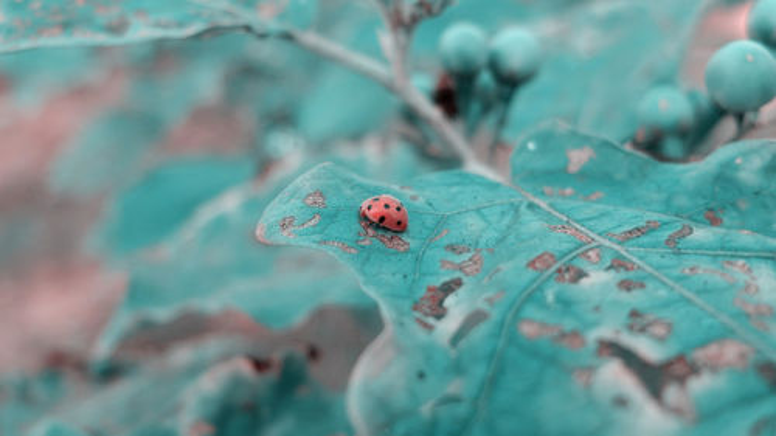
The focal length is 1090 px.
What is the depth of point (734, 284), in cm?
13.3
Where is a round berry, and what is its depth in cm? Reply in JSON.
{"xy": [514, 56], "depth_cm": 18.8}
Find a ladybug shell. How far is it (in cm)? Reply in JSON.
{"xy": [385, 211], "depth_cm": 13.9}
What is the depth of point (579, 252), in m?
0.140
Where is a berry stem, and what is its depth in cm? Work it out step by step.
Pixel: (502, 118)
Edge pixels: (489, 157), (511, 87)
Apparent span = sqrt((511 - 489)**2 + (157 - 87)**2) = 73 px
Physical span ~ 1.3 cm
Depth = focal length * physical span / apparent span = 1090 * 1.3 / 73 = 19.4 cm
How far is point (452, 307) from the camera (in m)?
0.132
